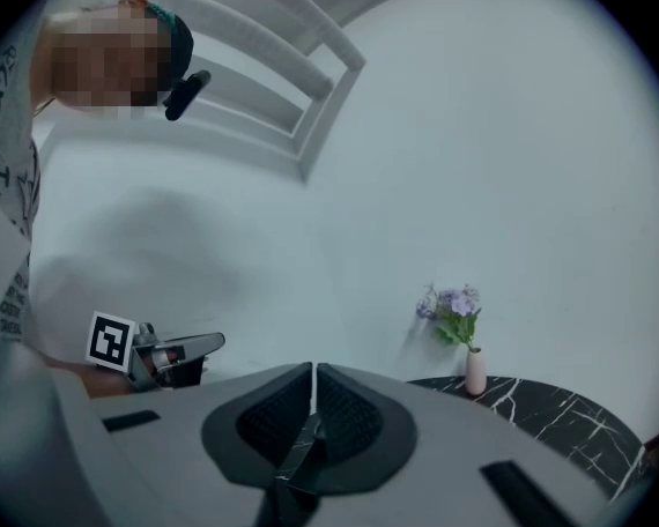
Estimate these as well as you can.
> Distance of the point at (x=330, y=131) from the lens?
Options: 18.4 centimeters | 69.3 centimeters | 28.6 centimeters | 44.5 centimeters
69.3 centimeters
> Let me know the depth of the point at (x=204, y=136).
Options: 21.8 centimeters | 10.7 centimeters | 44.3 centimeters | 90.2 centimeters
44.3 centimeters
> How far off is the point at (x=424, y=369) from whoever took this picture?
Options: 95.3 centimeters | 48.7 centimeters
48.7 centimeters
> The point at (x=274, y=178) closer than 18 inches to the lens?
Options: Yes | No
No
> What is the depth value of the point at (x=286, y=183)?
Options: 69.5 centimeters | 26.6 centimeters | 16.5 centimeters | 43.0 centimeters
69.5 centimeters
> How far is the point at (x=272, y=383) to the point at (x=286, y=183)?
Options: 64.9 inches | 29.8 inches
29.8 inches
